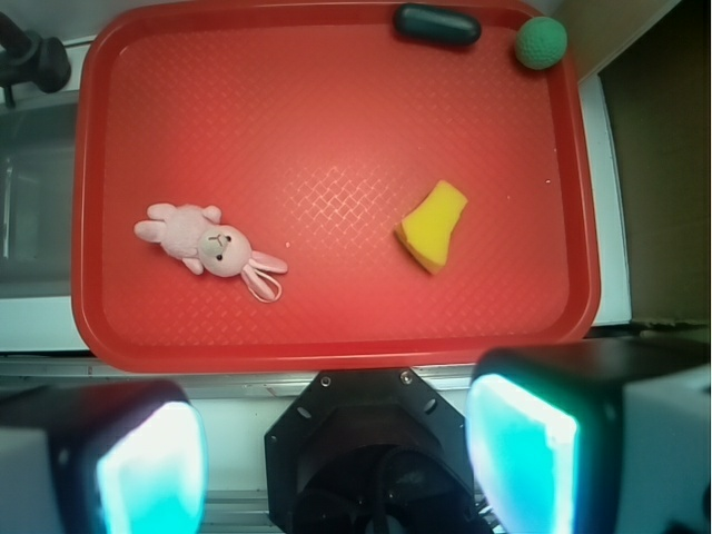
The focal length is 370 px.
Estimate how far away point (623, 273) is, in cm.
29.5
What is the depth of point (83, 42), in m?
0.30
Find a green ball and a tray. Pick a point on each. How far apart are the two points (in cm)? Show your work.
Green ball: pixel (542, 43), depth ≈ 27.4 cm
Tray: pixel (334, 349), depth ≈ 27.5 cm
Gap in the image plane ≈ 29.1 cm
Depth gap = 27.5 − 27.4 = 0.1 cm
Straight-line distance = √(gap in the image plane² + depth gap²) = √(29.1² + 0.1²) = 29.1 cm
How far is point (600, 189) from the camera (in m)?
0.30
